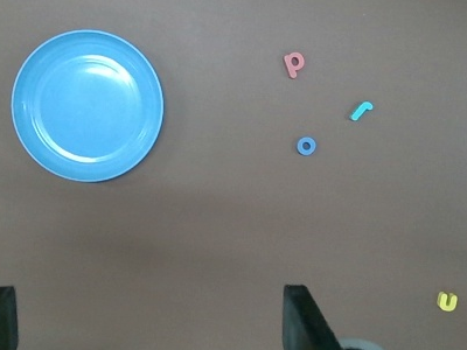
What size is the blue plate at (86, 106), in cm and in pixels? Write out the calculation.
Actual size ≈ 19.7 cm
Edges: (87, 30), (87, 181)
Size in pixels = 181 - 30 = 151 px
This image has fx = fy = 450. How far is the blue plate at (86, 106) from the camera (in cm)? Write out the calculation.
Distance = focal length · actual size / size in pixels = 450 · 19.7 / 151 = 58.7 cm
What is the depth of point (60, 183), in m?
0.618
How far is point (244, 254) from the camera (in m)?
0.628
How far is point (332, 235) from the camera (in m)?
0.628
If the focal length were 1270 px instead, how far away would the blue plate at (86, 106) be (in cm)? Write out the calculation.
Distance = focal length · actual size / size in pixels = 1270 · 19.7 / 151 = 165.7 cm
